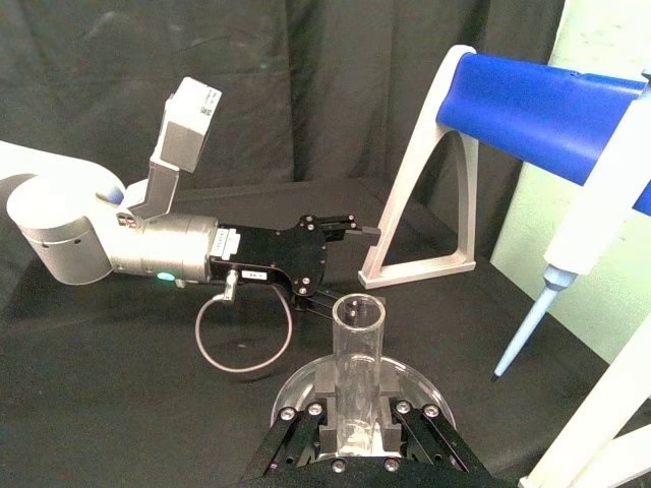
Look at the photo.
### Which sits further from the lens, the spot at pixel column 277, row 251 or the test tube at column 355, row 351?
The spot at pixel column 277, row 251

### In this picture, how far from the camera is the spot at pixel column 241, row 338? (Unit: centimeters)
41.2 centimeters

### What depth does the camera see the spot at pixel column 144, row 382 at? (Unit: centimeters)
36.2 centimeters

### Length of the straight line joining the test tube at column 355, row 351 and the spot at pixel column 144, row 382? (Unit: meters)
0.304 meters

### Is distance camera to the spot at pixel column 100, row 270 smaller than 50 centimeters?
Yes

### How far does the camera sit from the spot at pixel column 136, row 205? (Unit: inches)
11.4 inches

